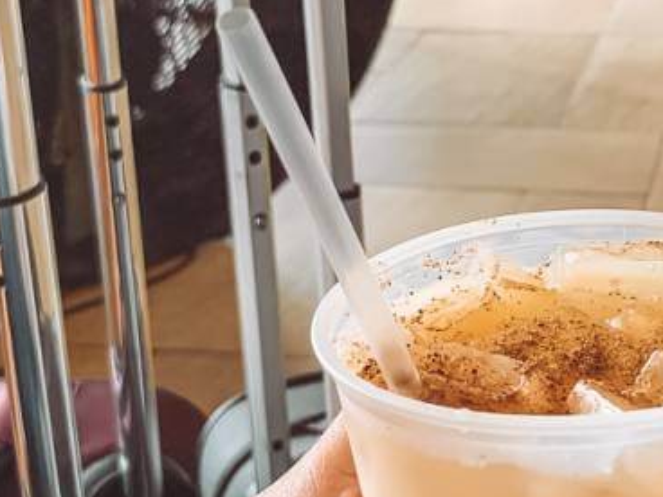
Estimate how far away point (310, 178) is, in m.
0.587
